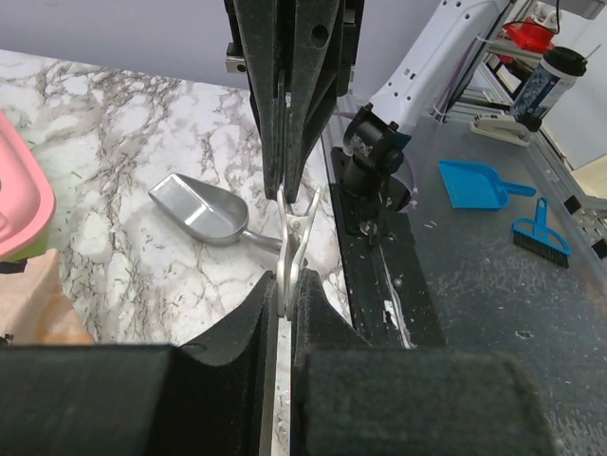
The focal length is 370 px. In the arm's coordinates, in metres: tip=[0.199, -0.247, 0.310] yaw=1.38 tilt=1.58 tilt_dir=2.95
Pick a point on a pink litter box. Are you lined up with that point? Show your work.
Pink litter box: pixel (26, 192)
Where the gripper would land if it went straight down: (237, 441)
Error right in the picture ≈ -0.243 m
Error up in the picture ≈ 0.194 m
Picture right, in the arm's axes = (cos(yaw), sin(yaw)) = (cos(1.38), sin(1.38)) = (0.190, 0.982)
Picture up, in the arm's axes = (-sin(yaw), cos(yaw)) = (-0.982, 0.190)
Move = error right × picture right + error up × picture up = -0.243 × (0.190, 0.982) + 0.194 × (-0.982, 0.190) = (-0.237, -0.202) m
New position = tip + move = (0.199, -0.247) + (-0.237, -0.202) = (-0.038, -0.449) m
Distance to move = √((-0.237)² + (-0.202)²) = 0.311 m
Lined up (within 0.02 m)? 0.311 ≥ 0.02, so no
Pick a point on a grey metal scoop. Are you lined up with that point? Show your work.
Grey metal scoop: pixel (205, 209)
Where the gripper would land if it went straight down: (237, 441)
Error right in the picture ≈ -0.079 m
Error up in the picture ≈ 0.288 m
Picture right, in the arm's axes = (cos(yaw), sin(yaw)) = (cos(1.38), sin(1.38)) = (0.190, 0.982)
Picture up, in the arm's axes = (-sin(yaw), cos(yaw)) = (-0.982, 0.190)
Move = error right × picture right + error up × picture up = -0.079 × (0.190, 0.982) + 0.288 × (-0.982, 0.190) = (-0.298, -0.023) m
New position = tip + move = (0.199, -0.247) + (-0.298, -0.023) = (-0.099, -0.270) m
Distance to move = √((-0.298)² + (-0.023)²) = 0.299 m
Lined up (within 0.02 m)? 0.299 ≥ 0.02, so no
